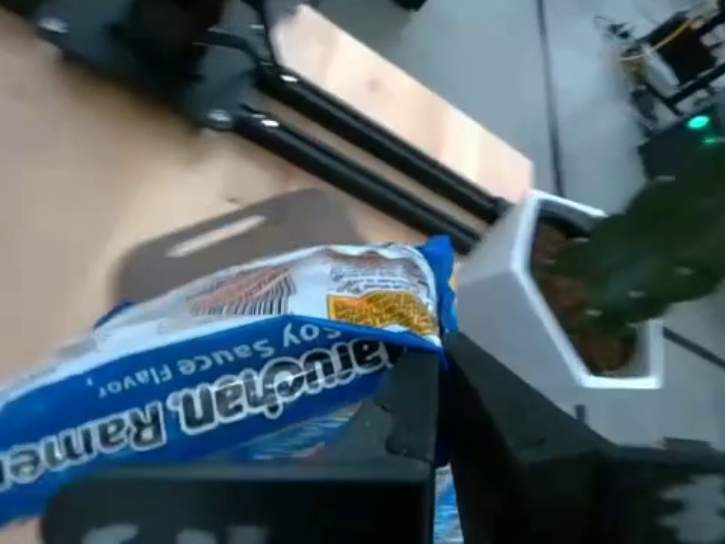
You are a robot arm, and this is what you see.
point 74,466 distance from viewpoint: 3.8 inches
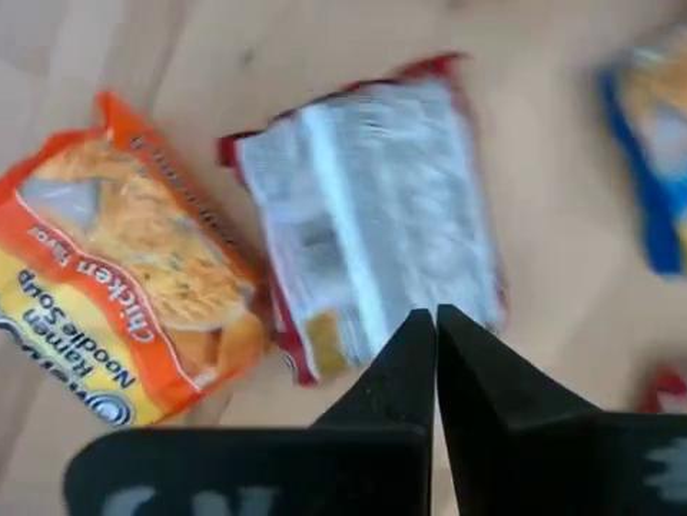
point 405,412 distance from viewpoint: 2.4 inches
